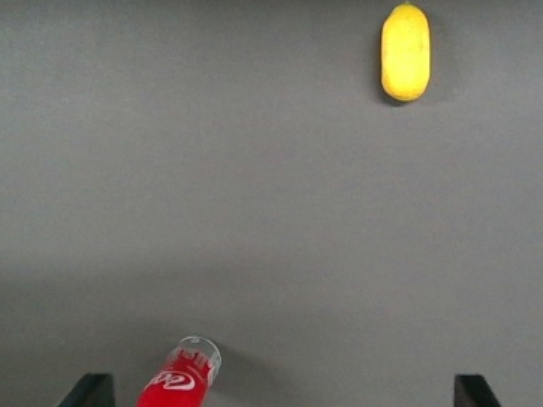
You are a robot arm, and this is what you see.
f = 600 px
The 3D distance between point (453, 322) and point (427, 323) comes to 2.7 centimetres.
Measured from the camera, point (11, 406) is 65.1 centimetres away.
Seen from the camera, point (286, 273) lies at a depth of 59.8 centimetres.
Point (421, 111) lies at roughly 55.8 centimetres from the camera.
In this image, the depth of point (453, 322) is roughly 59.1 centimetres.
From where the picture was taken, point (442, 280) is about 58.5 centimetres away.
From the lens, point (503, 238) is about 57.2 centimetres away.
